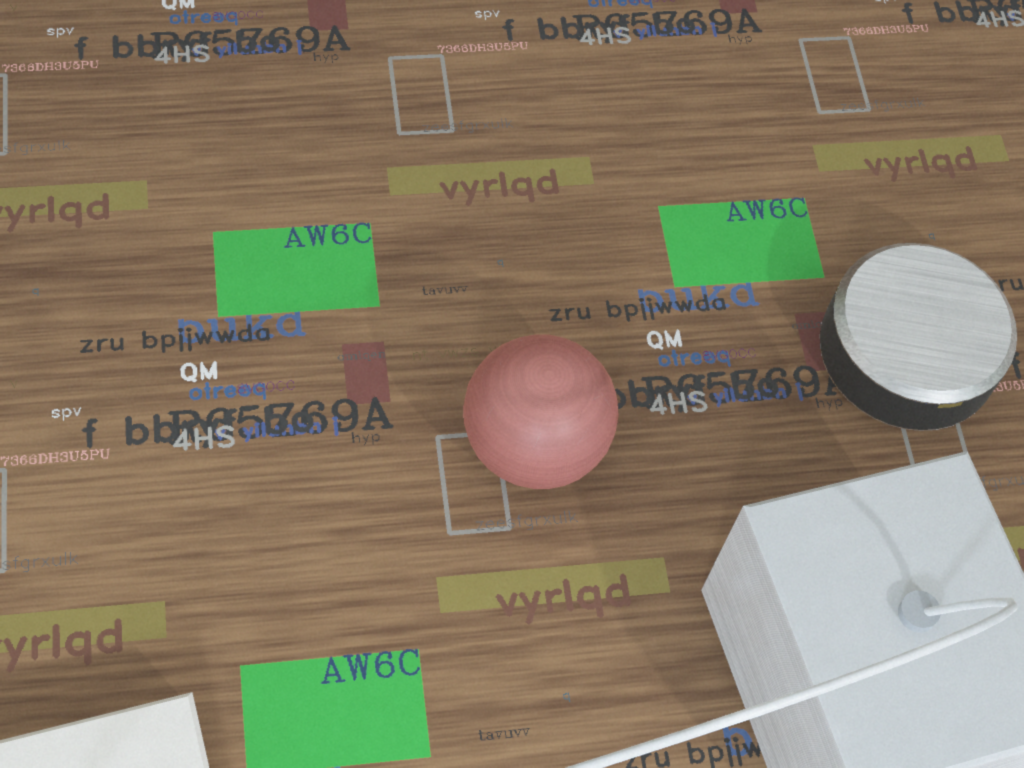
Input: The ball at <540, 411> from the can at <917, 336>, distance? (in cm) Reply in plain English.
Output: Best guess: 18.7 centimetres.
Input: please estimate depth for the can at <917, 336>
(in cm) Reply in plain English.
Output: Around 79.6 centimetres.
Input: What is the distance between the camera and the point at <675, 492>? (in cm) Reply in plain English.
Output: Somewhere near 78.6 centimetres.
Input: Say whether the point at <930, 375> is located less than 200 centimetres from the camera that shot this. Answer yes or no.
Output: yes
